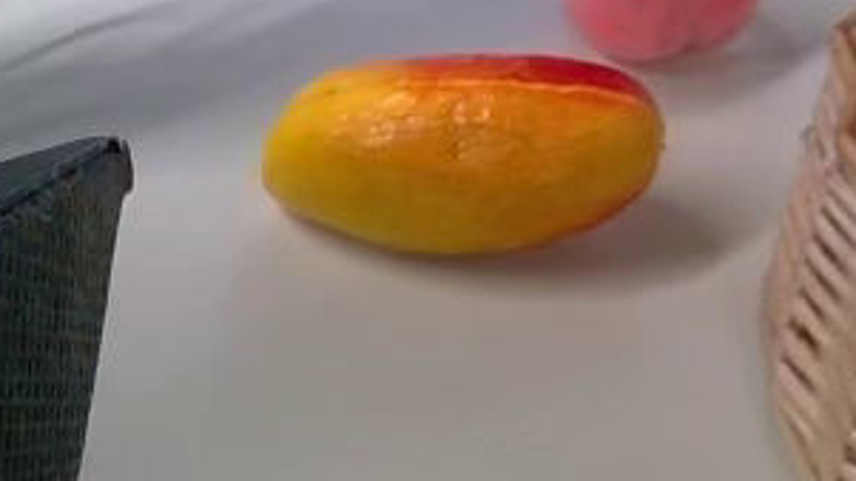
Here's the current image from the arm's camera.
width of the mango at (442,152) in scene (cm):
5.1
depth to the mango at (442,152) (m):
0.280
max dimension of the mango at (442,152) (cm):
10.2
